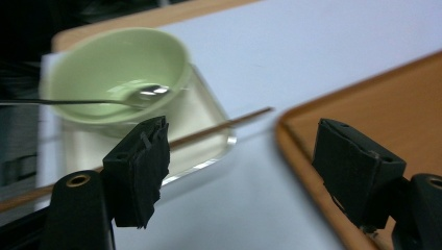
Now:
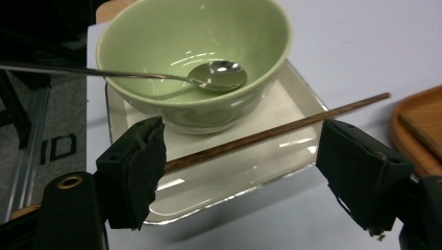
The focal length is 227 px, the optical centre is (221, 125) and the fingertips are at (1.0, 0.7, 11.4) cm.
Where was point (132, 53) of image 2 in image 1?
[79, 84]
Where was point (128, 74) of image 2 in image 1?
[75, 101]
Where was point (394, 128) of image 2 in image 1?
[278, 134]
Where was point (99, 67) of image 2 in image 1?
[51, 97]
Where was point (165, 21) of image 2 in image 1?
[101, 57]
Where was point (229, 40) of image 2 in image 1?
[153, 68]
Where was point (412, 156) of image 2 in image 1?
[290, 158]
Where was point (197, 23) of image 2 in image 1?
[127, 57]
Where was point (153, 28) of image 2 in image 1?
[93, 63]
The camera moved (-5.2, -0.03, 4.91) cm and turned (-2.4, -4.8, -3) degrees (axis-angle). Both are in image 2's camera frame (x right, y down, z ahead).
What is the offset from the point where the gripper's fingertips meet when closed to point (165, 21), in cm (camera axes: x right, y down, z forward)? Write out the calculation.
In image 1: (101, 57)
Lens distortion: small
Corrected for the turn = (101, 57) rotated by (2.4, 4.8, 3) degrees = (127, 44)
Parallax in x = 127 - 165 = -38 px
Pixels from centre = 127 - 221 = -94 px
Depth = (focal length × move right - pixels from centre × move ahead) / parallax = (227 × (-5.2) - (-94) × 4.91) / (-38) = (-1180.4 - (-461.54)) / (-38) = -718.86 / (-38) = 18.9 cm
Right of the camera = (x - centre x) × depth / focal length = (165 - 221) × 18.9 / 227 = -4.7 cm
Down from the camera = (y - centre y) × depth / focal length = (21 - 125) × 18.9 / 227 = -8.7 cm
Offset = (right, down, depth) - fingertips = (-4.7, -8.7, 18.9) - (1.0, 0.7, 11.4) = (-5.7, -9.4, 7.5) cm
If I closed now, would that point be between the fingertips? no
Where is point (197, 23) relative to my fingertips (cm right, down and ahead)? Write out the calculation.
In image 1: (127, 57)
Lens distortion: small
Corrected for the turn = (127, 57) rotated by (2.4, 4.8, 3) degrees = (151, 44)
Parallax in x = 151 - 197 = -46 px
Pixels from centre = 151 - 221 = -70 px
Depth = (focal length × move right - pixels from centre × move ahead) / parallax = (227 × (-5.2) - (-70) × 4.91) / (-46) = (-1180.4 - (-343.7)) / (-46) = -836.7 / (-46) = 18.2 cm
Right of the camera = (x - centre x) × depth / focal length = (197 - 221) × 18.2 / 227 = -1.9 cm
Down from the camera = (y - centre y) × depth / focal length = (23 - 125) × 18.2 / 227 = -8.2 cm
Offset = (right, down, depth) - fingertips = (-1.9, -8.2, 18.2) - (1.0, 0.7, 11.4) = (-2.9, -8.9, 6.8) cm
If I closed now, would that point be between the fingertips? no
